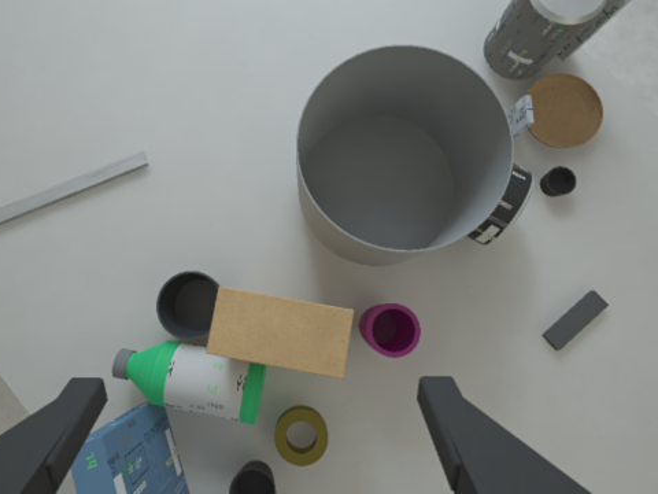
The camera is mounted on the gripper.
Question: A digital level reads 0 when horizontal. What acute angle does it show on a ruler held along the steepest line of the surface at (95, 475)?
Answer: 0 degrees

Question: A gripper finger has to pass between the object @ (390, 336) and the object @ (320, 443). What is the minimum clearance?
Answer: 9.0 centimeters

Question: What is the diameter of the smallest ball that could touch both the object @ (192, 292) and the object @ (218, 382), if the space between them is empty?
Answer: 0.7 centimeters

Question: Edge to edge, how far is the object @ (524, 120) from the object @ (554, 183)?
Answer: 5.1 centimeters

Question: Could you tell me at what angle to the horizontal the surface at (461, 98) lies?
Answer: 90 degrees

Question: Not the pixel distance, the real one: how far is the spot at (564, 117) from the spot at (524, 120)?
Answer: 8.3 centimeters

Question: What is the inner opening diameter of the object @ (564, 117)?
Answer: 8.6 centimeters

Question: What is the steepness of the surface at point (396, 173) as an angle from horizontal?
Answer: 0 degrees

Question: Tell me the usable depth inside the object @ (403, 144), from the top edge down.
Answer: 13.6 centimeters

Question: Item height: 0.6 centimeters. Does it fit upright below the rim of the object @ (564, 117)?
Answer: Yes

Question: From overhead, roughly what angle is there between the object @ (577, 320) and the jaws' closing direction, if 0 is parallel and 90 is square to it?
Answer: 40 degrees

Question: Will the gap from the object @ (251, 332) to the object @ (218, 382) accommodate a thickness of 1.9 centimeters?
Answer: No

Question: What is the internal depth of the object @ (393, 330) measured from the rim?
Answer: 7.0 centimeters

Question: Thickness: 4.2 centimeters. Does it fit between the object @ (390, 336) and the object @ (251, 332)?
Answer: No

